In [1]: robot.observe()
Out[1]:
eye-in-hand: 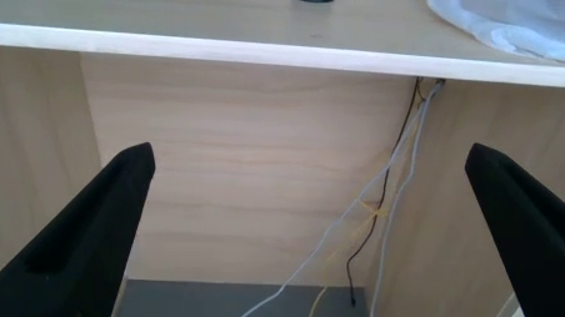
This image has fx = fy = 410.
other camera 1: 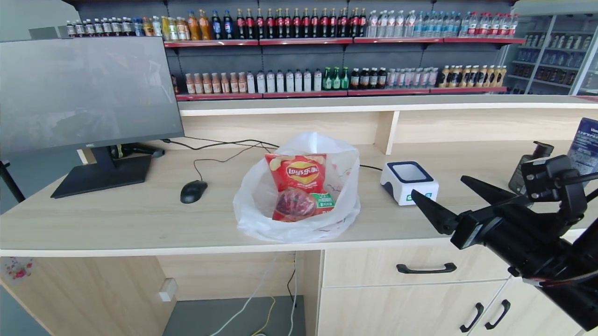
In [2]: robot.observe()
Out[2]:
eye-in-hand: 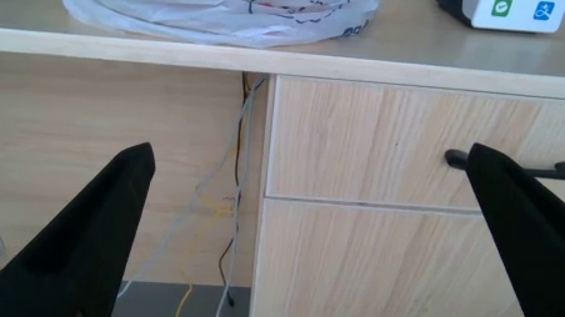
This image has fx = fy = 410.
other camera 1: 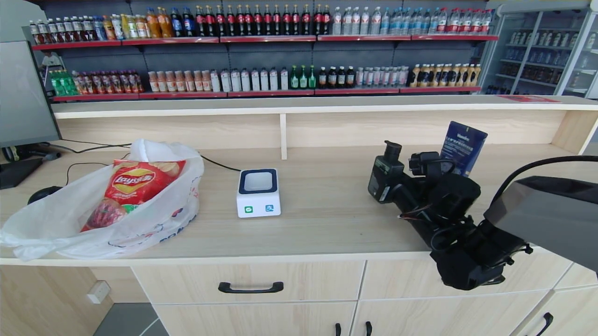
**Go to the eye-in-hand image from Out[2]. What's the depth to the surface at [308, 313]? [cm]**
53 centimeters

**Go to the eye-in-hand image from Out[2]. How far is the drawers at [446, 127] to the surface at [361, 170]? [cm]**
8 centimeters

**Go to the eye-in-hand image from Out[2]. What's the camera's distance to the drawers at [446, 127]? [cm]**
36 centimeters

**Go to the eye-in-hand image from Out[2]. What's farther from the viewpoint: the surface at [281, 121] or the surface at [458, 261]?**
The surface at [458, 261]

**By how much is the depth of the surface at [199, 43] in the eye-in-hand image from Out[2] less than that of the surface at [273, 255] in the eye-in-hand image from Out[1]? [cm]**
90 centimeters

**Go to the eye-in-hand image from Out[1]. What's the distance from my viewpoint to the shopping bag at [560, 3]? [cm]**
34 centimeters

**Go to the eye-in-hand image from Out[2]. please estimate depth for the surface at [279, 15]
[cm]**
31 centimeters

